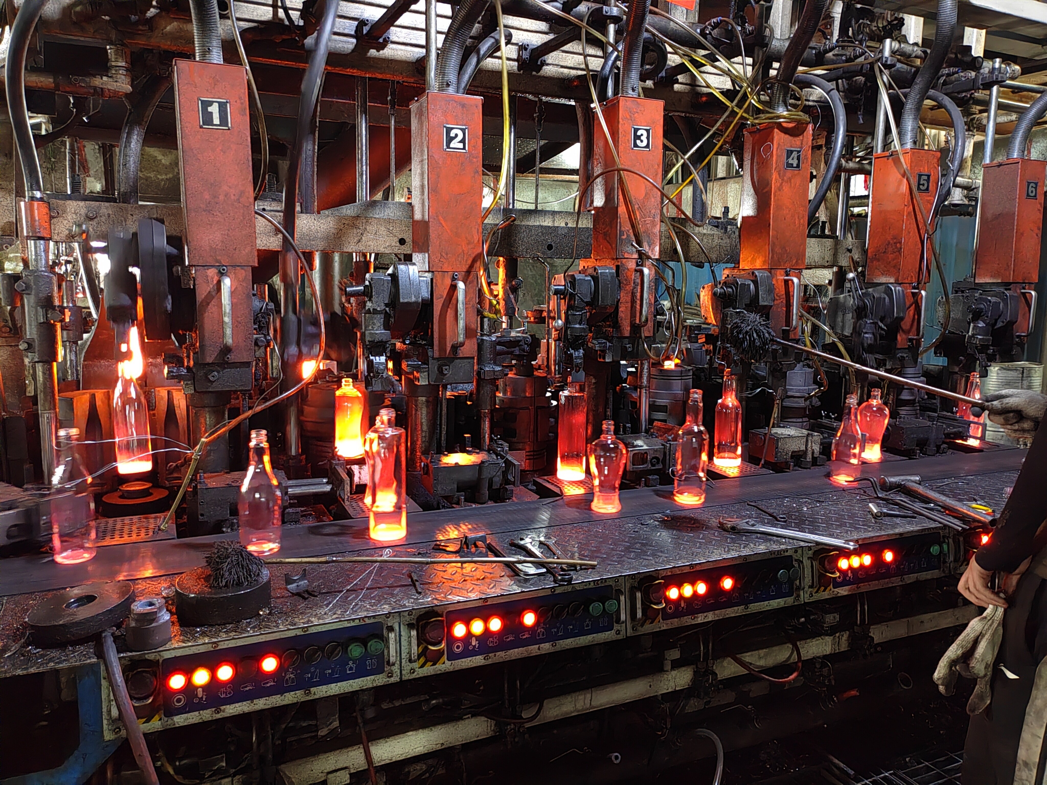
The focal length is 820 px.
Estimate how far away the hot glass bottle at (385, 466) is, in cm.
191.1
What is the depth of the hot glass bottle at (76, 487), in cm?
153.6
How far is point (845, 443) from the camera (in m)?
2.48
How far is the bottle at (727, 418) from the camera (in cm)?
244.4
